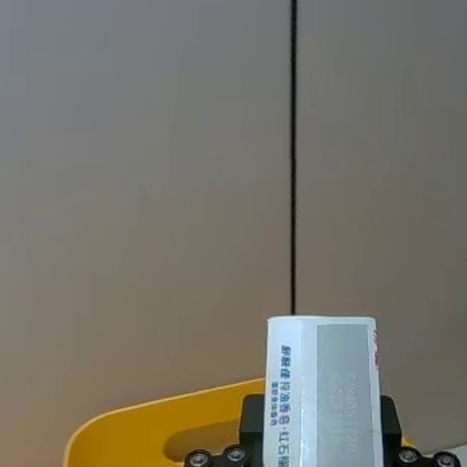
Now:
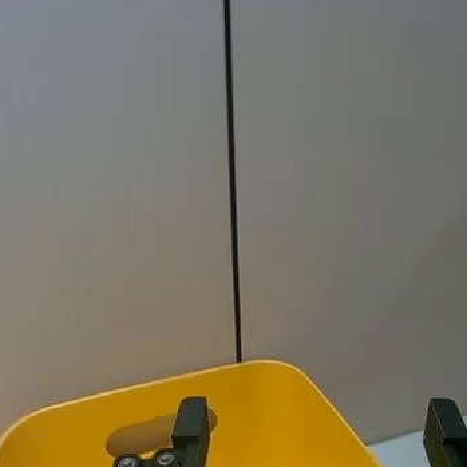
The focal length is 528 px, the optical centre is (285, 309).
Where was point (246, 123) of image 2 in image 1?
[308, 142]
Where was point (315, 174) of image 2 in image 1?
[371, 190]
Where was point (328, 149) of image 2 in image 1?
[385, 165]
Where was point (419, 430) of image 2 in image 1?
[466, 442]
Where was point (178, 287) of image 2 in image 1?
[238, 298]
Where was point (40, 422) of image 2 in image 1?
[106, 425]
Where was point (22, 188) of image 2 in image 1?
[98, 204]
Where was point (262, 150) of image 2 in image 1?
[322, 167]
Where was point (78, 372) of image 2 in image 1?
[141, 378]
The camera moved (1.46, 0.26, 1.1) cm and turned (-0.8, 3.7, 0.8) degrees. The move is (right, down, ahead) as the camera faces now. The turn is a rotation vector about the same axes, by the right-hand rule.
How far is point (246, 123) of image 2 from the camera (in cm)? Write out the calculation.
Match in image 1: (308, 142)
Lens distortion: small
Corrected for the turn = (308, 142) rotated by (0.8, -3.7, -0.8) degrees = (272, 134)
Shift in x = 272 - 246 = 26 px
Pixels from centre = 272 - 285 = -13 px
Depth = (focal length * move right - pixels from centre * move ahead) / shift = (528 * 1.46 - (-13) * 1.1) / 26 = (770.88 - (-14.3)) / 26 = 785.18 / 26 = 30.2 cm
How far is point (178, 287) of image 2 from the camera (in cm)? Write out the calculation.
Match in image 1: (238, 298)
Lens distortion: small
Corrected for the turn = (238, 298) rotated by (0.8, -3.7, -0.8) degrees = (203, 291)
Shift in x = 203 - 178 = 25 px
Pixels from centre = 203 - 285 = -82 px
Depth = (focal length * move right - pixels from centre * move ahead) / shift = (528 * 1.46 - (-82) * 1.1) / 25 = (770.88 - (-90.2)) / 25 = 861.08 / 25 = 34.4 cm
